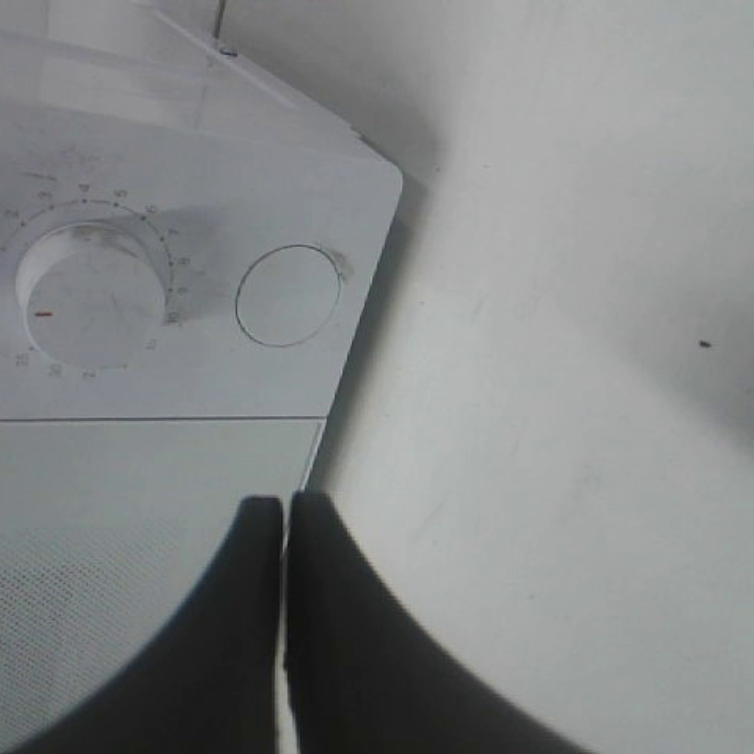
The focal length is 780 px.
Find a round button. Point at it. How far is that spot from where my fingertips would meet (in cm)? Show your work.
Where the fingertips would meet: at (281, 550), depth ≈ 12.0 cm
Round button: at (288, 294), depth ≈ 24.6 cm
Ahead = object depth − fingertip depth = 24.6 − 12.0 = 12.6 cm
Right of the fingertips ≈ 0.2 cm
Down from the fingertips ≈ -4.8 cm
Straight-line distance = √(ahead² + right² + down²) = √(12.6² + 0.2² + (-4.8)²) = 13.5 cm
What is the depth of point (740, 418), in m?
0.160
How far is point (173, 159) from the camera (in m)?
0.211
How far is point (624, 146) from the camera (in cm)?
19.0
